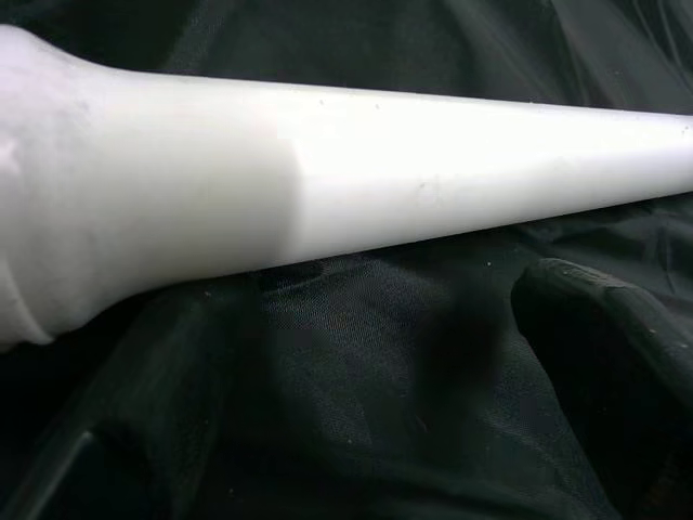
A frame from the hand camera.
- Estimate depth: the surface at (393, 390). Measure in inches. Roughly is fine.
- 4 inches
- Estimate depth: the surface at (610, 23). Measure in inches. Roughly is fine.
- 8 inches
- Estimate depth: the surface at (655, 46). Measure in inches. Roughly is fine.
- 9 inches
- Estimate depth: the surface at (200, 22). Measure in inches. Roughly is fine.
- 4 inches
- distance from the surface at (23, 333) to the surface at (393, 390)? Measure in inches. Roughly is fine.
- 3 inches
